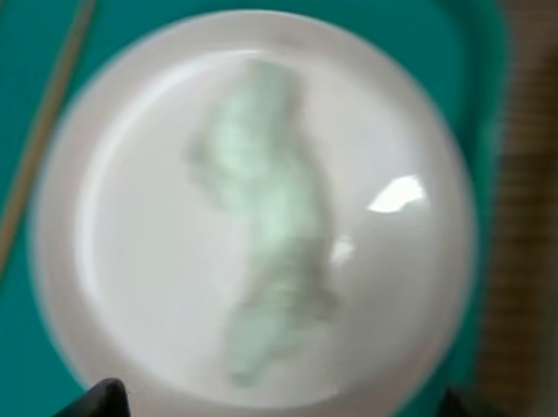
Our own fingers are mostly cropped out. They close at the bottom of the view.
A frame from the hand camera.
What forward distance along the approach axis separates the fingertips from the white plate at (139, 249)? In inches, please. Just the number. 6
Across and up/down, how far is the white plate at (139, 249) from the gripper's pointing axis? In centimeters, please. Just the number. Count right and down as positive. -6, 5
